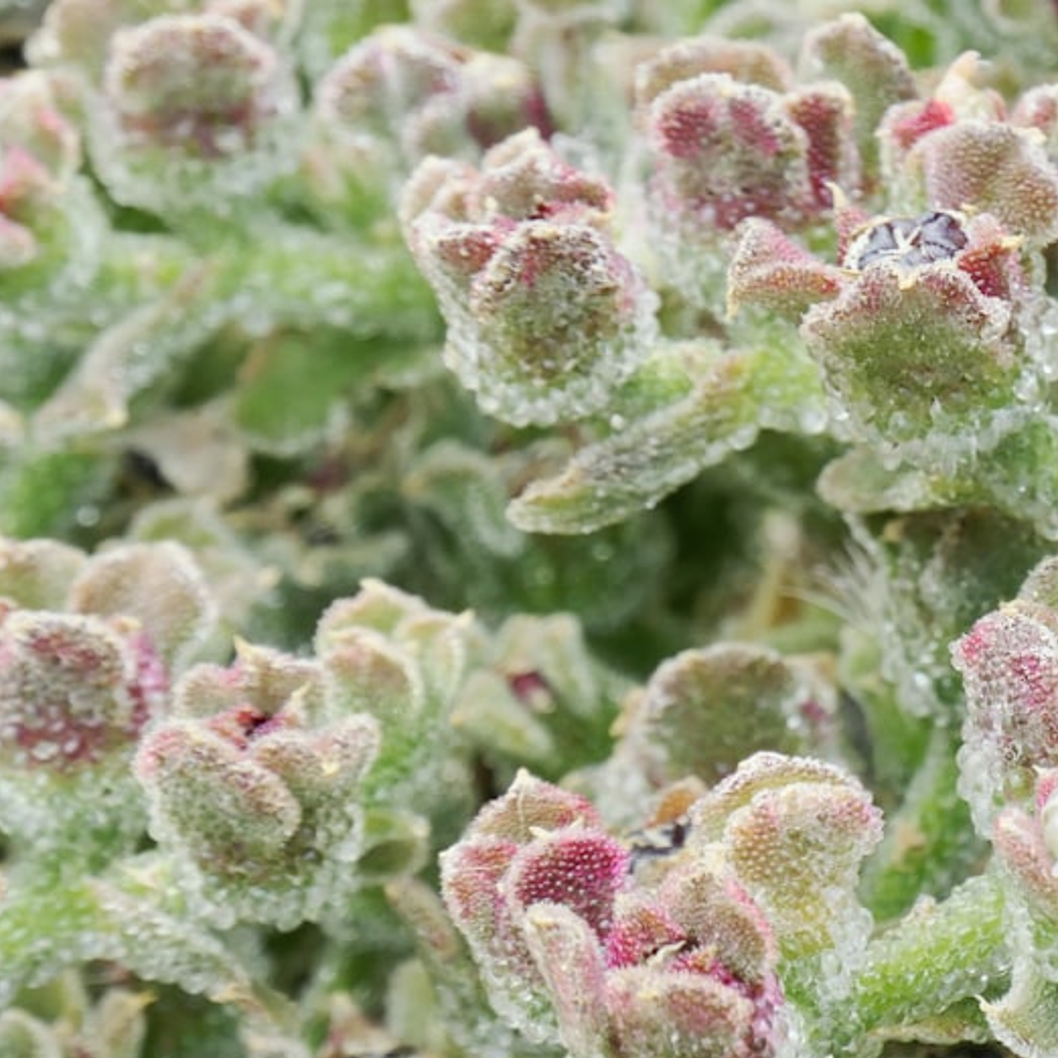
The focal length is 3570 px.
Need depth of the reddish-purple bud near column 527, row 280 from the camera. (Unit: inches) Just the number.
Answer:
5.4
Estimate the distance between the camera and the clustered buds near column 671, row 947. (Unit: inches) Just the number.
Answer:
4.8
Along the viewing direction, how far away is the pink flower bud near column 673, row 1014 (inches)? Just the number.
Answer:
4.7
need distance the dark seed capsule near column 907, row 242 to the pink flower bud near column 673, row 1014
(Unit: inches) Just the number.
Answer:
1.2
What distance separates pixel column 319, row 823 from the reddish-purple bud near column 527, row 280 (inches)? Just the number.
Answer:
0.9
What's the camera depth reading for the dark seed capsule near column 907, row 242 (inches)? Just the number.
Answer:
5.2
